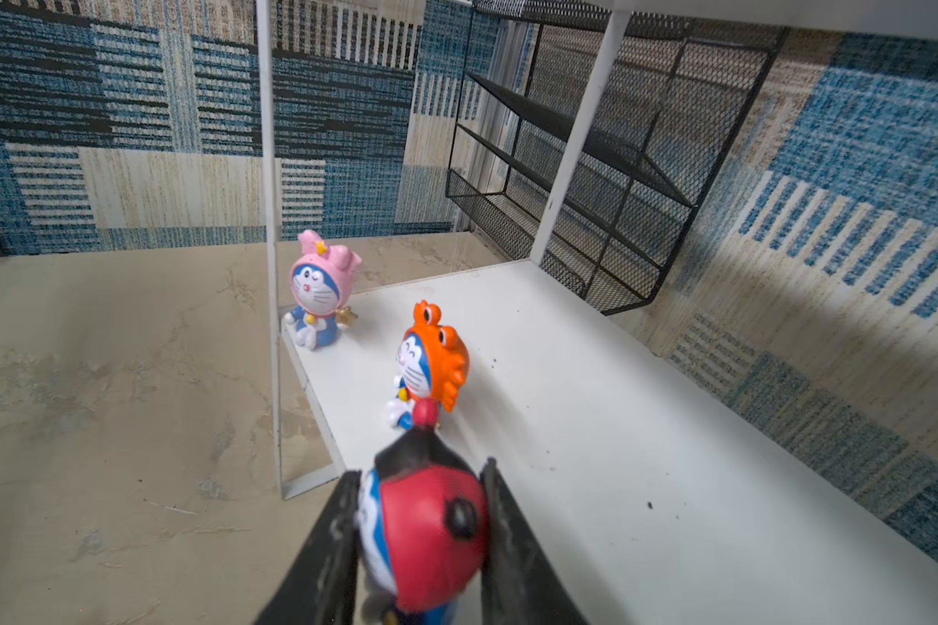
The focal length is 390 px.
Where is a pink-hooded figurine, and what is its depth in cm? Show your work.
Position in the image: (325, 270)
Endpoints: (314, 348), (331, 246)
Size in the image = √((331 − 314)² + (348 − 246)²) = 103 px
Real size ≈ 4.9 cm
Distance = focal length × real size ÷ size in the image = 390 × 4.9 ÷ 103 = 18.6 cm
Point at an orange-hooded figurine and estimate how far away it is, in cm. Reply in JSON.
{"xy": [431, 376], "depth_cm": 14.0}
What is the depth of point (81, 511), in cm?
26.2
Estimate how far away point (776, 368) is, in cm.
38.2
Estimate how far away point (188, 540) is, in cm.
25.8
